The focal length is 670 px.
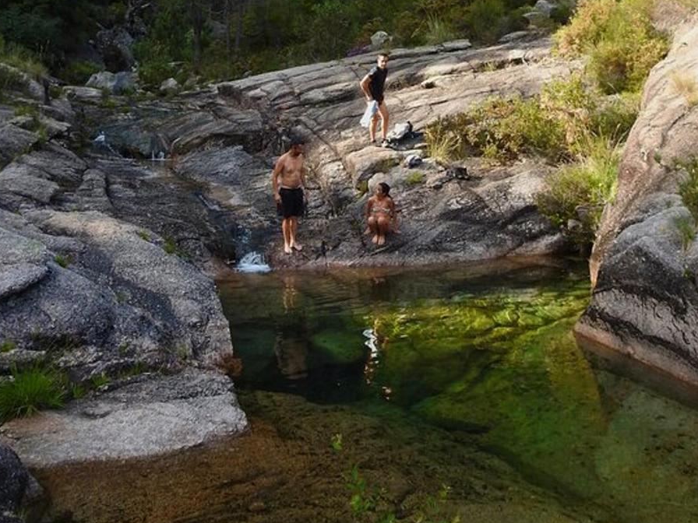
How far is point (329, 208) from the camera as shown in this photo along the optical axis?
14482mm

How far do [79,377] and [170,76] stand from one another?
1203 inches

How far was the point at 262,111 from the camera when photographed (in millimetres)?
20765

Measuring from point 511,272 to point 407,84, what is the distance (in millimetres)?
9540

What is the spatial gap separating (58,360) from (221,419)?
1.72 meters

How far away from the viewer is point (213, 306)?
27.0 feet

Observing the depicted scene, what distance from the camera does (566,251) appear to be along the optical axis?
1211 centimetres

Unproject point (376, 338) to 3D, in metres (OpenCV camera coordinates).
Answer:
(0.36, 0.99, 8.64)

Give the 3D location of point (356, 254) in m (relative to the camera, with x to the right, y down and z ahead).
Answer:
(0.14, -0.13, 12.67)

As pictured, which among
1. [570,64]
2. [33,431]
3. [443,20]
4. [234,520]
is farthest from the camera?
[443,20]

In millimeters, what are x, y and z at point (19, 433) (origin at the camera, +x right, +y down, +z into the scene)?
(-2745, 1432, 5607)

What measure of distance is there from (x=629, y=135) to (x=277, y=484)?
885cm

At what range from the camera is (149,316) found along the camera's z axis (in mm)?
7496

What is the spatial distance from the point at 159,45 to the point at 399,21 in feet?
67.5

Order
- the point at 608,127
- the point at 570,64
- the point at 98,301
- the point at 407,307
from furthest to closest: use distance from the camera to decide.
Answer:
the point at 570,64 > the point at 608,127 > the point at 407,307 > the point at 98,301

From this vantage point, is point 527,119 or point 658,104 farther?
point 527,119

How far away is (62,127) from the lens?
17.2 metres

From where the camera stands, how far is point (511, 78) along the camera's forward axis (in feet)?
54.9

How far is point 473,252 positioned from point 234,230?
5007 millimetres

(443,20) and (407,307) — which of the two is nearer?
(407,307)

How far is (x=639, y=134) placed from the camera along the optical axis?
10588mm

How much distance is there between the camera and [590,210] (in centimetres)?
1163

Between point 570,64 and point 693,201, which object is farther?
point 570,64
